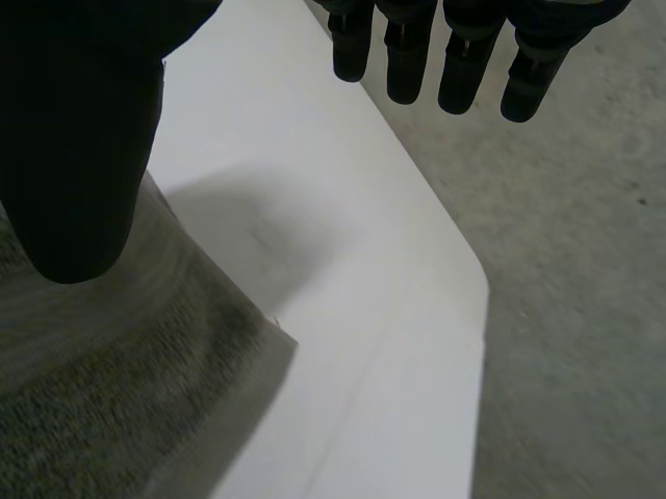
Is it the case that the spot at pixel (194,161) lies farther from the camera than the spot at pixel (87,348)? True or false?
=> true
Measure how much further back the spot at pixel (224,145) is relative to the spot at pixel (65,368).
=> 12.6 centimeters
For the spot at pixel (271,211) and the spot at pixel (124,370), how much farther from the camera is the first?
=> 11.7 centimeters
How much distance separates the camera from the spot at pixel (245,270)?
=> 23.1 centimeters
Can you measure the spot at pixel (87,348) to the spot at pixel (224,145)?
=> 15.9 centimeters
